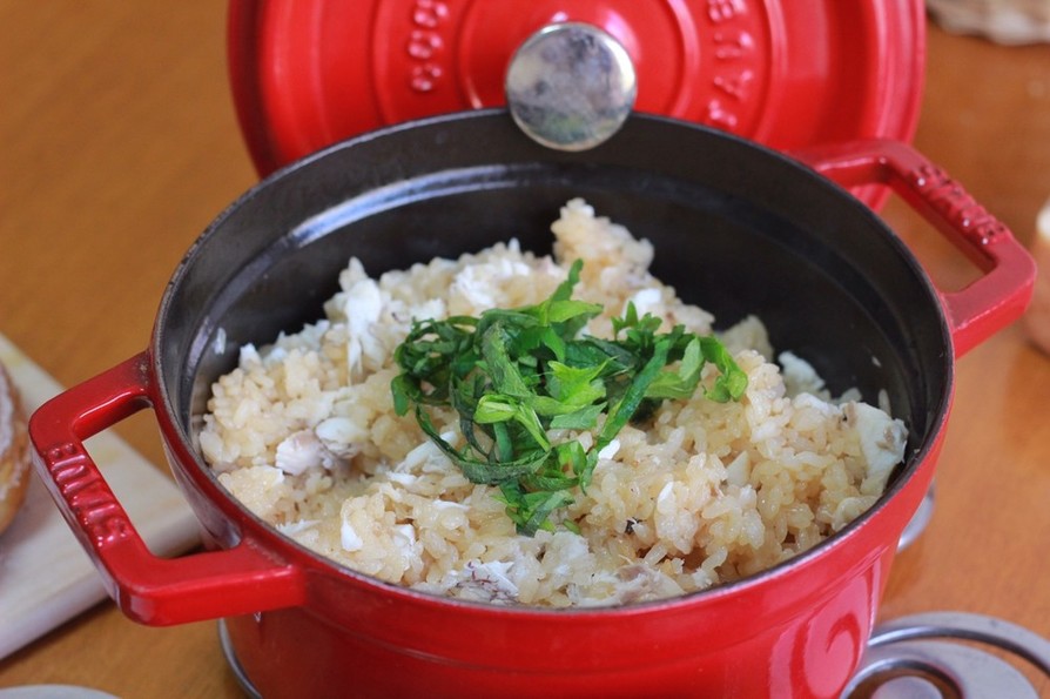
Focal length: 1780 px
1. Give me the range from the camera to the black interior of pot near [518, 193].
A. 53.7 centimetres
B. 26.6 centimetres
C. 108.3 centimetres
A.
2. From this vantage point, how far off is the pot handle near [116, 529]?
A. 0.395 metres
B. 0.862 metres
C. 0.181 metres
A.
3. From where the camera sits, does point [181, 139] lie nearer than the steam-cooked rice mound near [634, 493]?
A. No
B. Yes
A.
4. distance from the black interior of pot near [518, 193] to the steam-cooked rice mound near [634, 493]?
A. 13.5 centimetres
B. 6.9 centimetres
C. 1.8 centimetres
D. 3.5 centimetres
A.
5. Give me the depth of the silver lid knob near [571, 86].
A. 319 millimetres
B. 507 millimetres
B.
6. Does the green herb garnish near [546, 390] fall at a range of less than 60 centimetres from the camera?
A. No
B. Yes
B.
